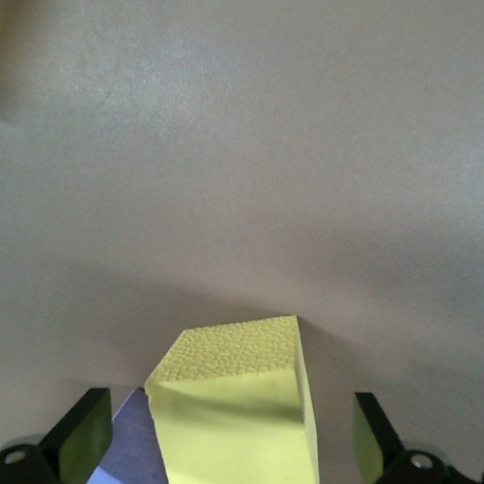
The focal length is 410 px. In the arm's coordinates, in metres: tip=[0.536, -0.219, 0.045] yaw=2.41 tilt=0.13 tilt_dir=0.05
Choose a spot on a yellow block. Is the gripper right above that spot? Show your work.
Yellow block: pixel (233, 424)
Spot straight below the gripper: (232, 412)
Error right in the picture ~ 0.001 m
Error up in the picture ~ 0.001 m
Picture right, in the arm's axes = (cos(yaw), sin(yaw)) = (cos(2.41), sin(2.41)) = (-0.744, 0.668)
Picture up, in the arm's axes = (-sin(yaw), cos(yaw)) = (-0.668, -0.744)
Move = error right * picture right + error up * picture up = 0.001 * (-0.744, 0.668) + 0.001 * (-0.668, -0.744) = (-0.001, 0.000) m
Target = tip + move = (0.536, -0.219) + (-0.001, 0.000) = (0.535, -0.219) m
Length of the move = sqrt((-0.001)**2 + 0.000**2) = 0.001 m
Lined up (within 0.02 m)? 0.001 < 0.02, so yes
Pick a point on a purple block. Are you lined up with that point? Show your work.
Purple block: pixel (129, 465)
Spot straight below the gripper: (232, 412)
Error right in the picture ~ -0.047 m
Error up in the picture ~ -0.029 m
Picture right, in the arm's axes = (cos(yaw), sin(yaw)) = (cos(2.41), sin(2.41)) = (-0.744, 0.668)
Picture up, in the arm's axes = (-sin(yaw), cos(yaw)) = (-0.668, -0.744)
Move = error right * picture right + error up * picture up = -0.047 * (-0.744, 0.668) + (-0.029) * (-0.668, -0.744) = (0.054, -0.010) m
Target = tip + move = (0.536, -0.219) + (0.054, -0.010) = (0.590, -0.229) m
Length of the move = sqrt(0.054**2 + (-0.010)**2) = 0.055 m
Lined up (within 0.02 m)? 0.055 >= 0.02, so no
